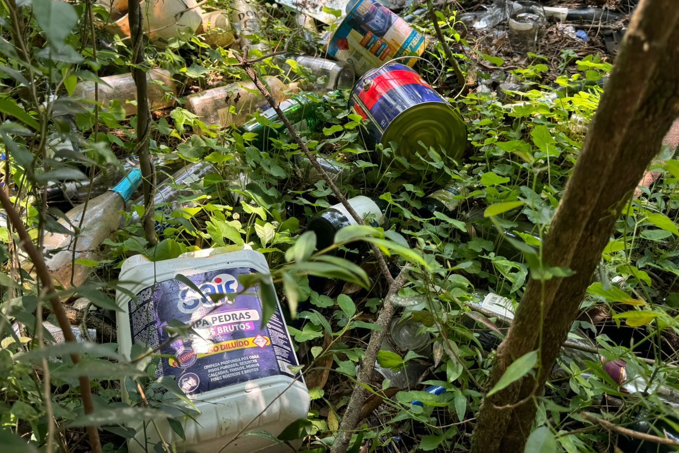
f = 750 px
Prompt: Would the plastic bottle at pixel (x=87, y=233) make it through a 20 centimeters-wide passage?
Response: yes

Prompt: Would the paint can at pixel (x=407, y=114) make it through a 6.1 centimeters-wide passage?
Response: no

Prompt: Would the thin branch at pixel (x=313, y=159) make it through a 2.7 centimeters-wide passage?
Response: yes

